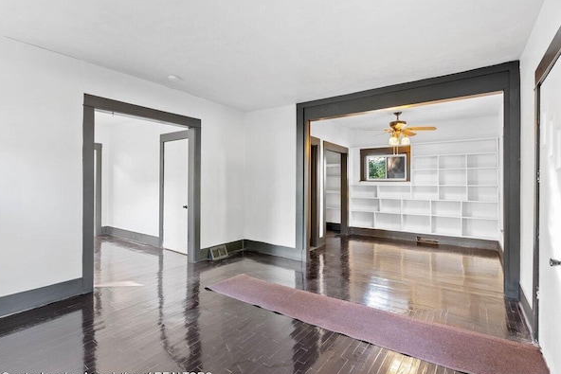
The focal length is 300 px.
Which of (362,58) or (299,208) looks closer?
(362,58)

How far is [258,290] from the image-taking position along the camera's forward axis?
12.3ft

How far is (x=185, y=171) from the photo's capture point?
5569 millimetres

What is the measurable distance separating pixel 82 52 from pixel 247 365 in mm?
3637

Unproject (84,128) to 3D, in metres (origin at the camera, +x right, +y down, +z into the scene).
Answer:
(-2.39, -0.71, 3.58)

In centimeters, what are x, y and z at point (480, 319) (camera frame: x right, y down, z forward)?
(200, 132, 298)

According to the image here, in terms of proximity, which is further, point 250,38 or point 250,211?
point 250,211

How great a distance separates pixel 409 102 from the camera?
4314mm

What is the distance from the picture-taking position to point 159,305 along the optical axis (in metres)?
3.22

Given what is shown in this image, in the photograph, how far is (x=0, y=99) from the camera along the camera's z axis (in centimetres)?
293

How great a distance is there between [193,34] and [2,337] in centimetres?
326

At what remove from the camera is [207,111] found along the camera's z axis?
5320mm

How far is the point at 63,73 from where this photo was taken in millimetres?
3394

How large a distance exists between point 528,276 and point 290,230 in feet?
11.1

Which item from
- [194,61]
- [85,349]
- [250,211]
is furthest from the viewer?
[250,211]

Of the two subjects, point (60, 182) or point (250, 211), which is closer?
point (60, 182)

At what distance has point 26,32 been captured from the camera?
114 inches

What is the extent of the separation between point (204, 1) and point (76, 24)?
4.31 ft

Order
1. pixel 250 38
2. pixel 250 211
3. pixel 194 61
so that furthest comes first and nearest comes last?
pixel 250 211 > pixel 194 61 > pixel 250 38

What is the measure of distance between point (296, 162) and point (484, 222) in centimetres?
449

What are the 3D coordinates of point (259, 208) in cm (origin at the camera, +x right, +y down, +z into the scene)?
(-43, 44, 593)

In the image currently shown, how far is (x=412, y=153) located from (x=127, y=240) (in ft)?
23.2

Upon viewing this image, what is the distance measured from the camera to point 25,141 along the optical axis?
10.1 feet
